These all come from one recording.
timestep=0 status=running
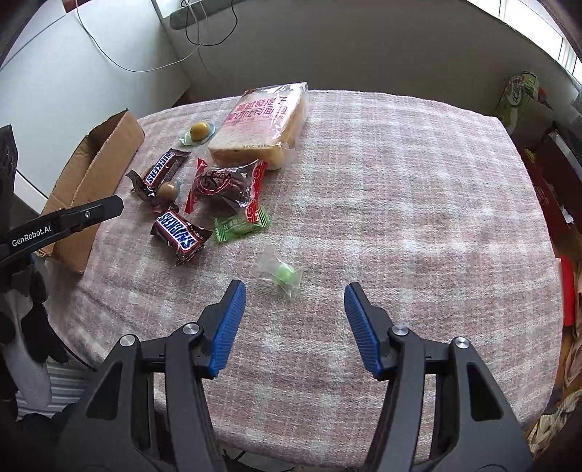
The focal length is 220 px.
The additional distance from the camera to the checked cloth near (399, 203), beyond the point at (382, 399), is 6.7 cm.
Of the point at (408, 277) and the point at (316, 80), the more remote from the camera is the point at (316, 80).
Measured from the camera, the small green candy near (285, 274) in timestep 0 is 16.4 cm away.
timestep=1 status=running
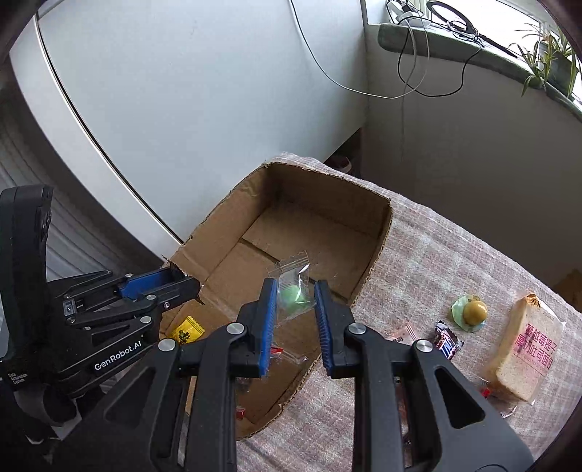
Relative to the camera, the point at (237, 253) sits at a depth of 27.1 cm.
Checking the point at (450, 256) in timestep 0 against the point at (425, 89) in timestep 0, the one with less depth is the point at (450, 256) in timestep 0.
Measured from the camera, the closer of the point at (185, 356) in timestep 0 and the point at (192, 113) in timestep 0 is the point at (185, 356) in timestep 0.
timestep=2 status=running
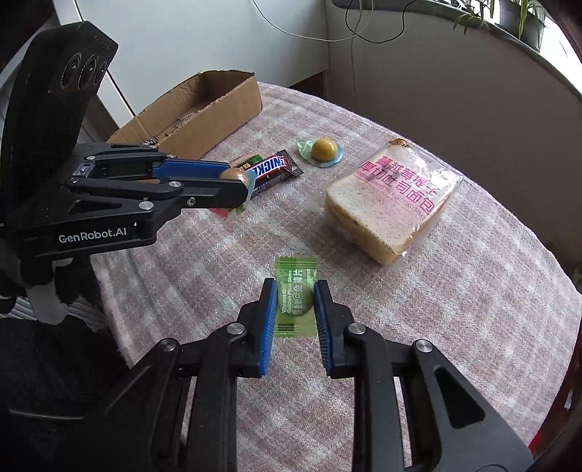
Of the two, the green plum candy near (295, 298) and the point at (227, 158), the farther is the point at (227, 158).
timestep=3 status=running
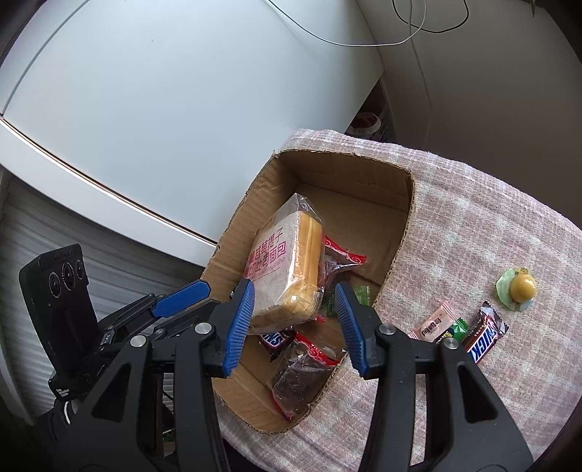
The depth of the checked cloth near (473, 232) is 16.5 cm.
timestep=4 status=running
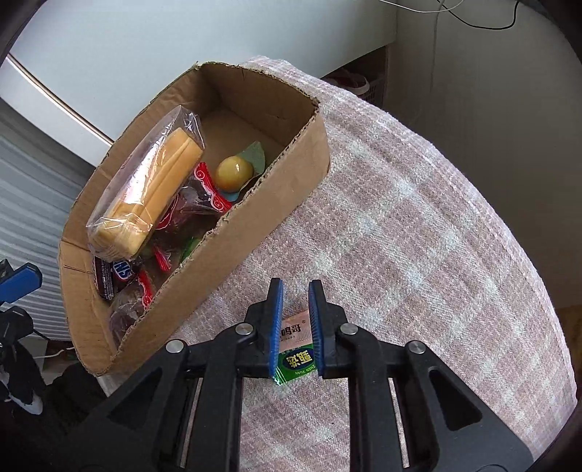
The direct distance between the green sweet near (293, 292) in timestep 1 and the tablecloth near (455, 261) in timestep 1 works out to 20.3 cm.
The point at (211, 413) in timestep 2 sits 4.0 cm from the camera.
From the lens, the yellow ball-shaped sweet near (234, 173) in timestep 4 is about 15.3 cm away.
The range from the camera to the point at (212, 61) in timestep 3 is 21.5 cm.
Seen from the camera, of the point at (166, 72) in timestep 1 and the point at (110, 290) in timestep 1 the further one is the point at (166, 72) in timestep 1.
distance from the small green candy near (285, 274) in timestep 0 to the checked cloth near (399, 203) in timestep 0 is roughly 11.5 cm
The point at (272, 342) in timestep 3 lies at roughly 20.1 cm from the camera.
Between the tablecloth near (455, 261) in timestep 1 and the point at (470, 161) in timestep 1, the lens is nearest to the tablecloth near (455, 261) in timestep 1.
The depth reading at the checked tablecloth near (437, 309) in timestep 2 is 15.0 cm.
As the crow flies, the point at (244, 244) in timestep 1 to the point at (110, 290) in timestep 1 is 17.2 cm.
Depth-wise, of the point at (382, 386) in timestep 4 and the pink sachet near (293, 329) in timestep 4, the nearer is the point at (382, 386) in timestep 4.
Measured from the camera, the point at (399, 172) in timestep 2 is 17.1 cm away.
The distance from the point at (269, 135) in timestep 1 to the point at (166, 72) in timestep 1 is 21.0 cm.
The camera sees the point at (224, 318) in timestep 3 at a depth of 8.5 cm.
